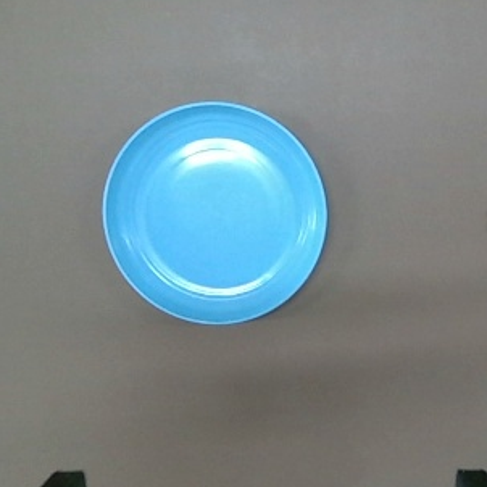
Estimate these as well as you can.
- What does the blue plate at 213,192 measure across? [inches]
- Approx. 7.8 in.
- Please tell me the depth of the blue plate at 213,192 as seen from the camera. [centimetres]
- Approx. 56.6 cm.
